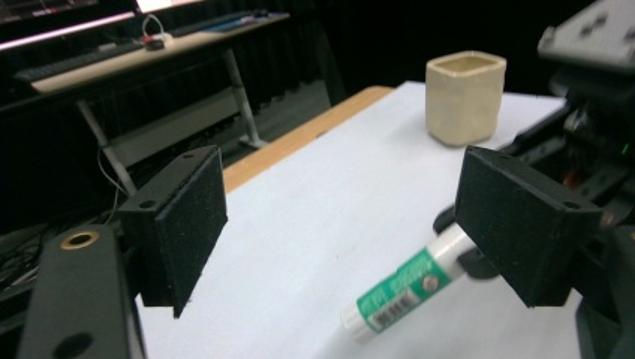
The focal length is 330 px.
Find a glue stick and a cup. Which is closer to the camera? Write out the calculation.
Glue stick: pixel (402, 287), depth ≈ 20.2 cm
Cup: pixel (463, 96), depth ≈ 41.9 cm
Comparison: 20.2 < 41.9
Closer: glue stick
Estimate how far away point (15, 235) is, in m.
1.67
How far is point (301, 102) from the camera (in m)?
2.70
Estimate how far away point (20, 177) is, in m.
1.45
